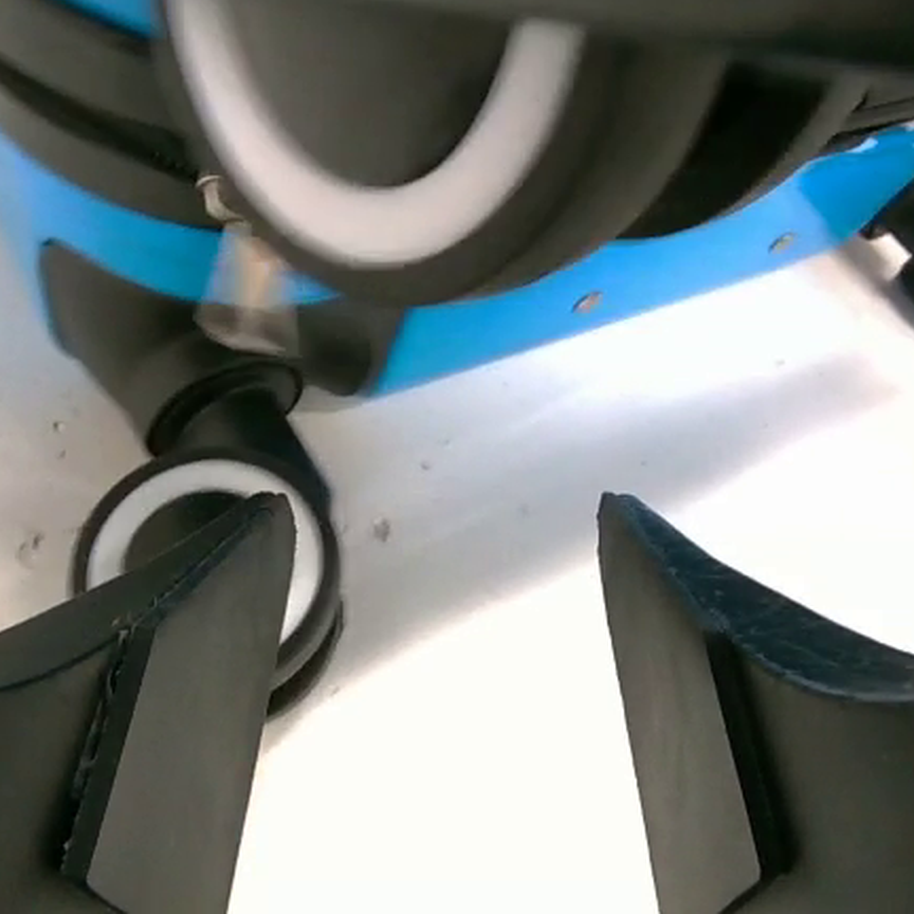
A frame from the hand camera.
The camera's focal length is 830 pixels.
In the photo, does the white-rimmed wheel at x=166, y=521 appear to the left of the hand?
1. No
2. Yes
2
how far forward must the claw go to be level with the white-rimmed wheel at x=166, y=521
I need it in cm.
1.2 cm.
